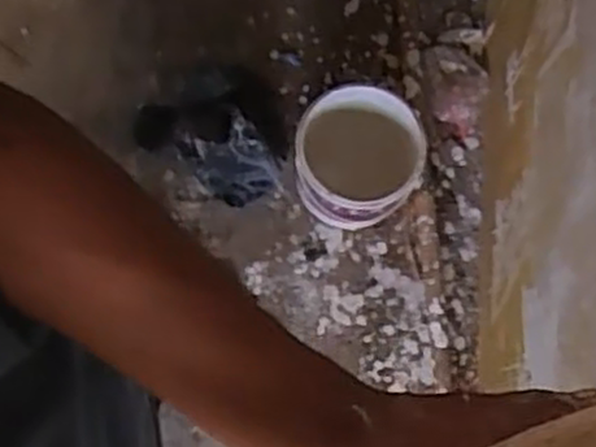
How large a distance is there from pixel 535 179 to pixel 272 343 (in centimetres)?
79.1

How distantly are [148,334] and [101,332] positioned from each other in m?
0.022

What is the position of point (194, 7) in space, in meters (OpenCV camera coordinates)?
(-0.169, -0.352, 1.442)

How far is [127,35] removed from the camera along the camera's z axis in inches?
56.71

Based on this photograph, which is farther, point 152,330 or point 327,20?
point 327,20

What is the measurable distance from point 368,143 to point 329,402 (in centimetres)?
94.5

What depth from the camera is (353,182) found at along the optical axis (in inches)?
53.61

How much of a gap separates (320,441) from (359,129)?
3.104 feet

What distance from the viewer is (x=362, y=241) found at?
4.548ft

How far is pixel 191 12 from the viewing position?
1442 millimetres

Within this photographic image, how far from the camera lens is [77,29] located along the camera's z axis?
144.5 centimetres

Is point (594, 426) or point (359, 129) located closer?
point (594, 426)

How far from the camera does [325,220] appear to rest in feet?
4.563

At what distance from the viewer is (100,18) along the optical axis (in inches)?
56.85

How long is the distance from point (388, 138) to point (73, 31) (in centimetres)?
54.7

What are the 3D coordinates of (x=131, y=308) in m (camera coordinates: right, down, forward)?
(-0.073, 0.037, 0.397)

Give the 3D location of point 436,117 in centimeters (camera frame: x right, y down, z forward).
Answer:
(22.1, -16.9, 141.0)

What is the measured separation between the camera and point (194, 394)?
0.414 m

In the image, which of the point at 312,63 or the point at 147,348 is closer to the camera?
the point at 147,348

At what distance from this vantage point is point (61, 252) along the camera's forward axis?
1.265 ft

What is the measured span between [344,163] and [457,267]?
23.9 centimetres
